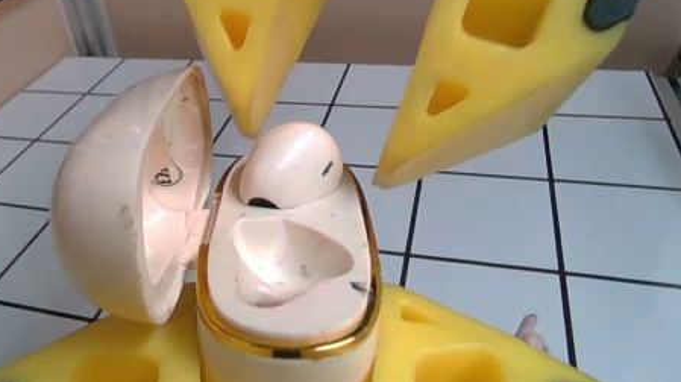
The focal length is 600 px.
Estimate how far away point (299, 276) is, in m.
0.08
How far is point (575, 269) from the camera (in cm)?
39.3
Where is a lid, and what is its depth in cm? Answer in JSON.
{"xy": [137, 175], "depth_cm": 6.5}
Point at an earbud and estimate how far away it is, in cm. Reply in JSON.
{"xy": [294, 164], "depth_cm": 8.9}
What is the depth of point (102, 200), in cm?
6.3
